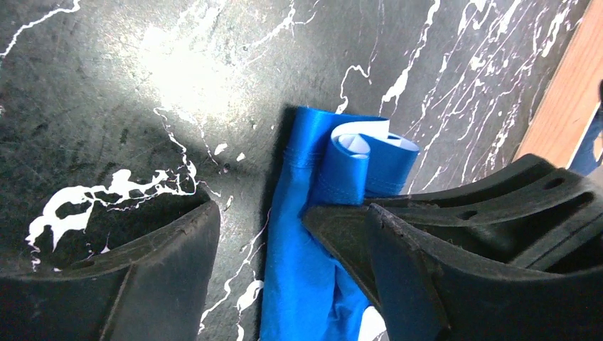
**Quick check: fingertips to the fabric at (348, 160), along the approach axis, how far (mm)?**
Estimated 17 mm.

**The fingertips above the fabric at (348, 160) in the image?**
No.

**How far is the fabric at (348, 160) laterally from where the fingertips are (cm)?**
Best guess: 2.8 cm to the right.

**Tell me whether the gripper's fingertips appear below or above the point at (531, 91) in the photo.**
The gripper's fingertips appear below the point at (531, 91) in the photo.

